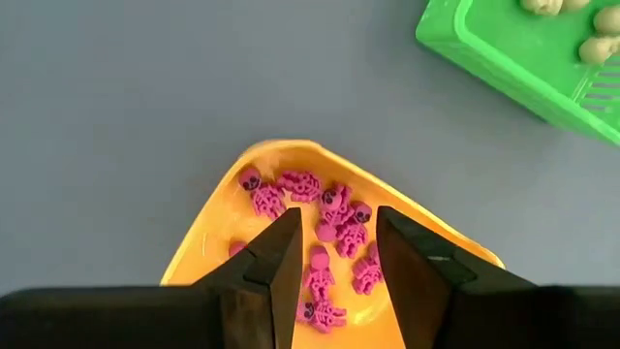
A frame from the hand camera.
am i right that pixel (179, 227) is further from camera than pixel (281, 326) Yes
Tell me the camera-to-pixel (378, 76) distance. Approx. 0.173 m
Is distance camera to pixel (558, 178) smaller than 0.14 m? No
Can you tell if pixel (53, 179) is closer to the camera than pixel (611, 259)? Yes
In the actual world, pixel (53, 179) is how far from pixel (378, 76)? Approx. 0.173 m
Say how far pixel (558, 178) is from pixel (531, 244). Approx. 0.052 m
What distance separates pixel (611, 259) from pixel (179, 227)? Approx. 0.337 m
